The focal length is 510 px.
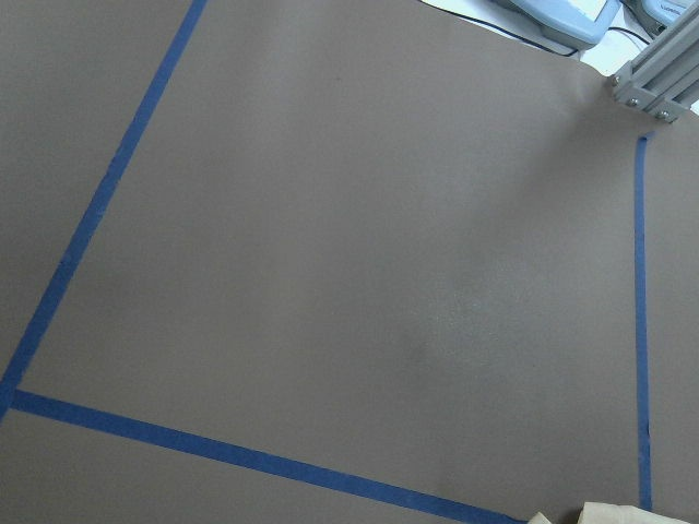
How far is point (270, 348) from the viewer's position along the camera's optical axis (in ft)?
1.020

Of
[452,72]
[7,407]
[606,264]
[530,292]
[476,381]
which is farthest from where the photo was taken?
[452,72]

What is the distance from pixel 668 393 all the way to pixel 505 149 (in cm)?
22.3

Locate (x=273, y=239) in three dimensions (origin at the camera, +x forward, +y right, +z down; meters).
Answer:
(0.336, -0.051, -0.017)

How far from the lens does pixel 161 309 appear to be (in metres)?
0.302

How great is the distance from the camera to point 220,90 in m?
0.366

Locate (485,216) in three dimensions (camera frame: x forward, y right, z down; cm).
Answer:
(38.8, 10.3, -3.7)

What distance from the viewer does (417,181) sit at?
0.383m

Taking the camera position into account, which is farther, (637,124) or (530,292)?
(637,124)

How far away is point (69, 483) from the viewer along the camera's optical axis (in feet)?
0.854

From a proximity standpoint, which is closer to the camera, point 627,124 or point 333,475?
point 333,475

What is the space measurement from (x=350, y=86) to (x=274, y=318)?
0.643 feet

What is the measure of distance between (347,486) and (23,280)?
220 millimetres

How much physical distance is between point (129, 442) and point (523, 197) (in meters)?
0.325

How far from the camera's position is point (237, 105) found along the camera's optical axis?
36.5 cm

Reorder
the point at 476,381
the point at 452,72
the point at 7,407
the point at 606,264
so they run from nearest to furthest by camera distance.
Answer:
1. the point at 7,407
2. the point at 476,381
3. the point at 606,264
4. the point at 452,72

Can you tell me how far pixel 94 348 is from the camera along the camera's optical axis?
0.286m

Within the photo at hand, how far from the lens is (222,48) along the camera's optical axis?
0.379 m

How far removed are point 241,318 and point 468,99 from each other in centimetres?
26.3

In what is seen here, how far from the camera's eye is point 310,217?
0.349 meters

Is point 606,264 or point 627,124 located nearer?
point 606,264

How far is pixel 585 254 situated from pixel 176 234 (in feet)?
1.004

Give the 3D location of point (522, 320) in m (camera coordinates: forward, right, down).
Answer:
(0.364, 0.123, 0.040)
